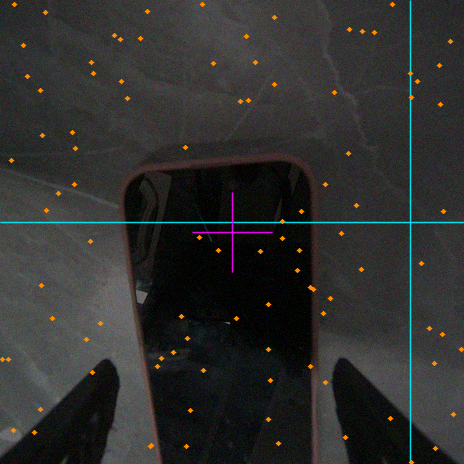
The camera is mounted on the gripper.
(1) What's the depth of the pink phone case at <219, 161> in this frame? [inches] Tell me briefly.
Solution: Close to 4.1 inches.
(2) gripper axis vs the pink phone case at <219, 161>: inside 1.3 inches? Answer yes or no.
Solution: no
